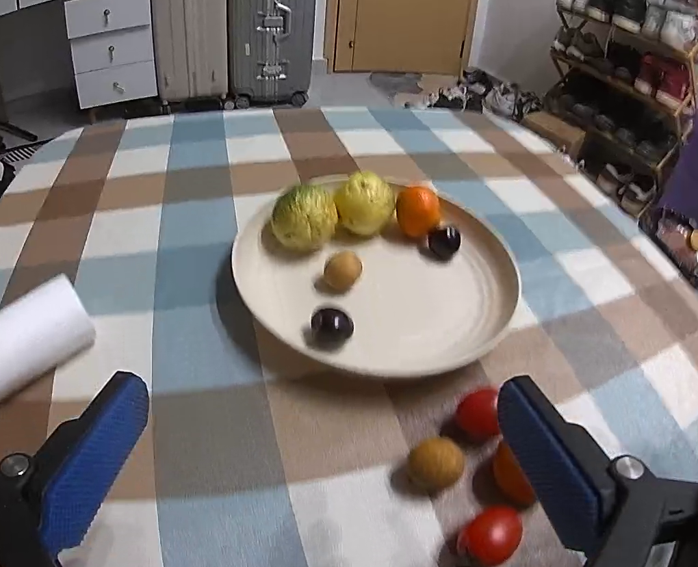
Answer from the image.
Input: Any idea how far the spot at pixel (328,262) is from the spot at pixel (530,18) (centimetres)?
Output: 224.9
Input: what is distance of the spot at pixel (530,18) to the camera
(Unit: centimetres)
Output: 175.6
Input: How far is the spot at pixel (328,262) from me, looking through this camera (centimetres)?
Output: 27.1
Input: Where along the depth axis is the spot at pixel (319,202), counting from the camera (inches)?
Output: 11.1
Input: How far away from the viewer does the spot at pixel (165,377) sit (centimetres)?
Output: 21.8
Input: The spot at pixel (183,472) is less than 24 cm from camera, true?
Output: yes
